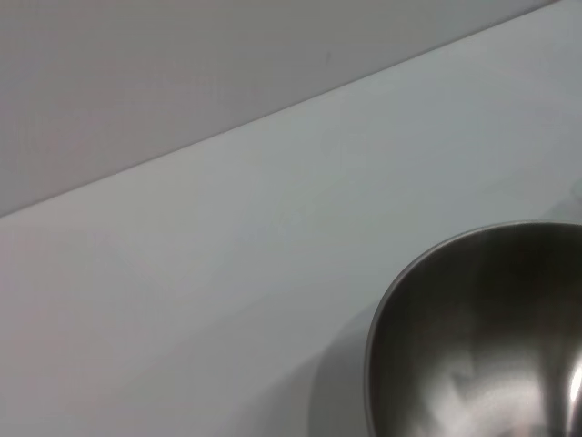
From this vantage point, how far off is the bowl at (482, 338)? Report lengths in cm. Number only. 32
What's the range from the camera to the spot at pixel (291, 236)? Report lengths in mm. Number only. 420
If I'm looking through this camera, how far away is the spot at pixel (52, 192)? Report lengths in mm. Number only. 450
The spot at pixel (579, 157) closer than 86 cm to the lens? Yep.
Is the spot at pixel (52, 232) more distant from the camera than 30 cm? Yep.
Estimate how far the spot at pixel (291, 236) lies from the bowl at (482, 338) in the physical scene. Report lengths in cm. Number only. 16
